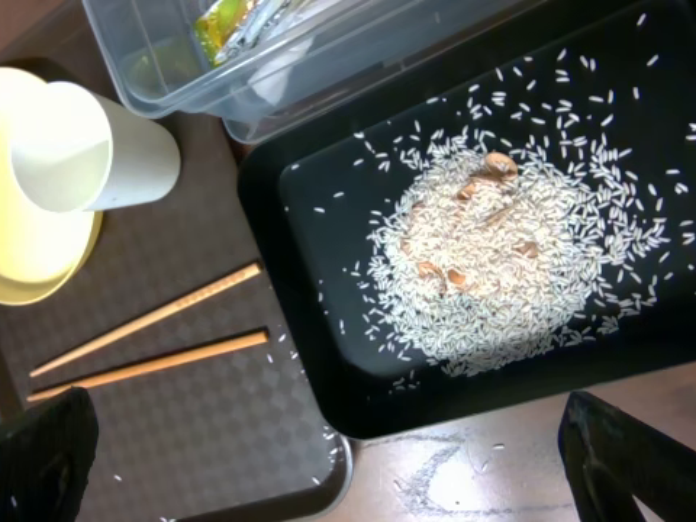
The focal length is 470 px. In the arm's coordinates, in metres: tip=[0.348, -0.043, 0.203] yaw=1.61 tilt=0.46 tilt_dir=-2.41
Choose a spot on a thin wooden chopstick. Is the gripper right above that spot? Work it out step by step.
Thin wooden chopstick: at (247, 273)
Spot straight below the gripper: (424, 288)
Offset right in the picture ≈ -0.122 m
Offset up in the picture ≈ 0.005 m
Picture right, in the arm's axes = (cos(yaw), sin(yaw)) = (cos(1.61), sin(1.61)) = (-0.039, 0.999)
Picture up, in the arm's axes = (-sin(yaw), cos(yaw)) = (-0.999, -0.039)
Move = offset right × picture right + offset up × picture up = -0.122 × (-0.039, 0.999) + 0.005 × (-0.999, -0.039) = (0.000, -0.122) m
Goal = tip + move = (0.348, -0.043) + (0.000, -0.122) = (0.348, -0.165) m
Length of the move = √(0.000² + (-0.122)²) = 0.122 m
Lined up (within 0.02 m)? 0.122 ≥ 0.02, so no
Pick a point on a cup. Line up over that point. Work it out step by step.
Cup: at (96, 157)
Spot straight below the gripper: (424, 288)
Offset right in the picture ≈ -0.201 m
Offset up in the picture ≈ 0.082 m
Picture right, in the arm's axes = (cos(yaw), sin(yaw)) = (cos(1.61), sin(1.61)) = (-0.039, 0.999)
Picture up, in the arm's axes = (-sin(yaw), cos(yaw)) = (-0.999, -0.039)
Move = offset right × picture right + offset up × picture up = -0.201 × (-0.039, 0.999) + 0.082 × (-0.999, -0.039) = (-0.074, -0.204) m
Goal = tip + move = (0.348, -0.043) + (-0.074, -0.204) = (0.274, -0.247) m
Length of the move = √((-0.074)² + (-0.204)²) = 0.217 m
Already lined up (within 0.02 m)? 0.217 ≥ 0.02, so no
